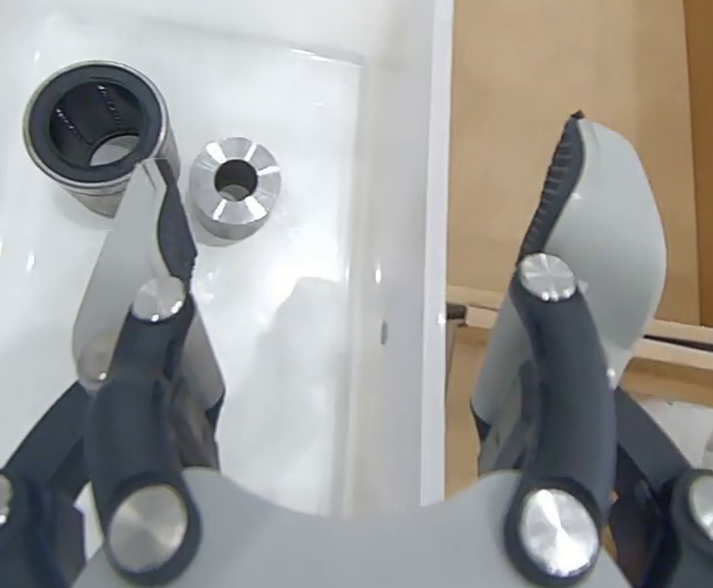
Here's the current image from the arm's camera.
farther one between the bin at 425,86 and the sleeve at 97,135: the sleeve
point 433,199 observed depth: 203 mm
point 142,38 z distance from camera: 273 mm
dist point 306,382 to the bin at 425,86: 157 mm
